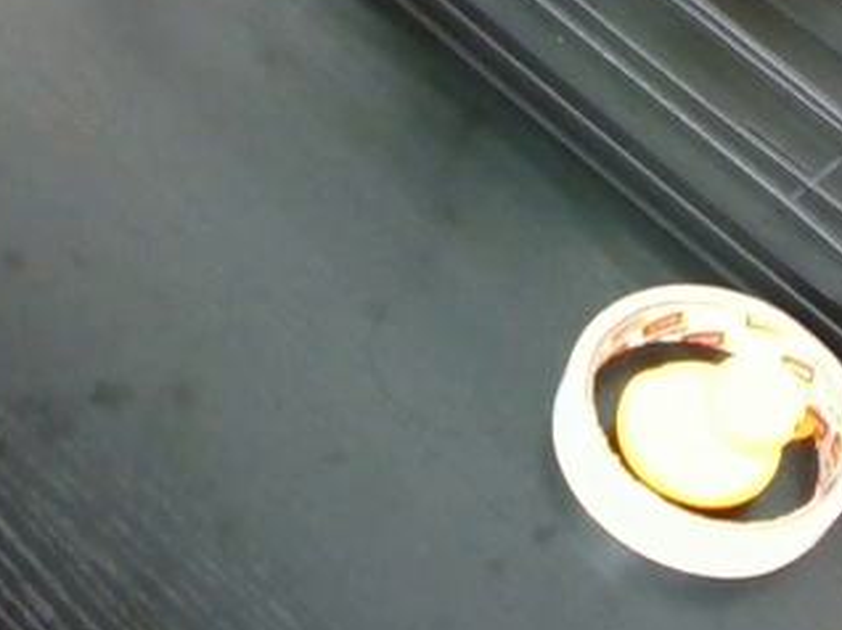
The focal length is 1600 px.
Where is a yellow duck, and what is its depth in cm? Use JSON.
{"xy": [708, 430], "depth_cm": 46.9}
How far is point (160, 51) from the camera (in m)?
0.54
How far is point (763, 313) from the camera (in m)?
0.51
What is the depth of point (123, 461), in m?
0.46
